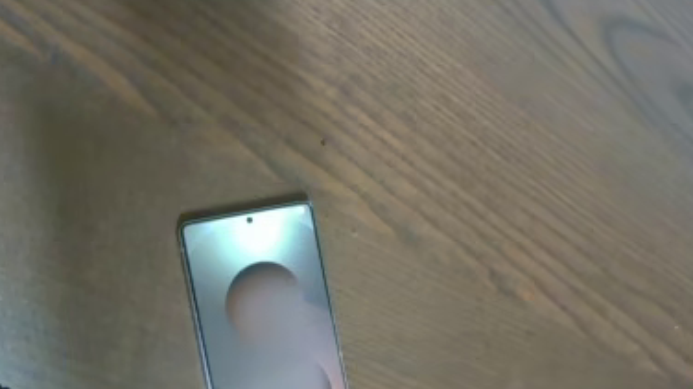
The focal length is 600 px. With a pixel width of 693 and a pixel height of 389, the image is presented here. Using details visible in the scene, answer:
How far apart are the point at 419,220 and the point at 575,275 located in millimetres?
149

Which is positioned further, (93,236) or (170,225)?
(170,225)

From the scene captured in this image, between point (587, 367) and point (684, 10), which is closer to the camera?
point (587, 367)

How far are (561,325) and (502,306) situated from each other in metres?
0.059

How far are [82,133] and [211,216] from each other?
0.077 metres

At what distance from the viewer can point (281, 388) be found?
31.7cm

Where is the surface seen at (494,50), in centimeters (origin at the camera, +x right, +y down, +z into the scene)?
(10.7, -10.4, 44.9)

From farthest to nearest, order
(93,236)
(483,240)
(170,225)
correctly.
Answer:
(483,240) → (170,225) → (93,236)

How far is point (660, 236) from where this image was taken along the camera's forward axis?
20.44 inches

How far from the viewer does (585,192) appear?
0.478 metres

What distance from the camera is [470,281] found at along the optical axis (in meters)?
0.408

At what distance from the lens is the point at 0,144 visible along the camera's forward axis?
273 mm

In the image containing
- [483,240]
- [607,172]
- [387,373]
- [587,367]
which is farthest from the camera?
[607,172]

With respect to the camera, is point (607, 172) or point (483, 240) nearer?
point (483, 240)

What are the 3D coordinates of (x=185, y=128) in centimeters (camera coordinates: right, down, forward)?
(-8.8, -3.6, 32.1)

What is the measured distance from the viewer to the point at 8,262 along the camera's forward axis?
267 mm

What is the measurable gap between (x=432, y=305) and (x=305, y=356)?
101 millimetres

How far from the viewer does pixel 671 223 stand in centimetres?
52.9

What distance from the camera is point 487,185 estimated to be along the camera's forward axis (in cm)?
42.7

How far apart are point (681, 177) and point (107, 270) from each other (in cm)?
48.7

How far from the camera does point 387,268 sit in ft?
1.230

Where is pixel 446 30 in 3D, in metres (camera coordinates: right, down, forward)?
(0.069, -0.114, 0.428)

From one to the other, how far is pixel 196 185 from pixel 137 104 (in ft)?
0.172
